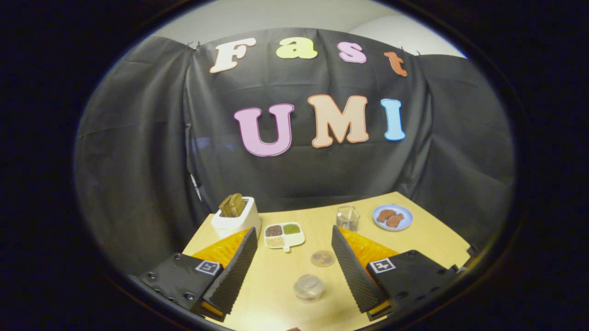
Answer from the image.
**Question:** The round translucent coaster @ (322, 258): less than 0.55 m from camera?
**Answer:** yes

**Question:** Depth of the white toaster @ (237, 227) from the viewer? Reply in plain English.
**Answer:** It's about 0.396 m away.

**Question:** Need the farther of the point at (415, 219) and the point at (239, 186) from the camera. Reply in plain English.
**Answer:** The point at (239, 186) is more distant.

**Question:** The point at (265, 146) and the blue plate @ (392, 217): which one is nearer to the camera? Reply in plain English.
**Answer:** Should be the blue plate @ (392, 217).

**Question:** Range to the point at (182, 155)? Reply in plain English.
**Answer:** It's 0.685 m away.

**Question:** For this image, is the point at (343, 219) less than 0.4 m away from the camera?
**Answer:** no

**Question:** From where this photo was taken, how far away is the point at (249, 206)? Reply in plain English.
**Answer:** It's about 0.503 m away.

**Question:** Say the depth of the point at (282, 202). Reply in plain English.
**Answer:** Estimated at 0.847 m.

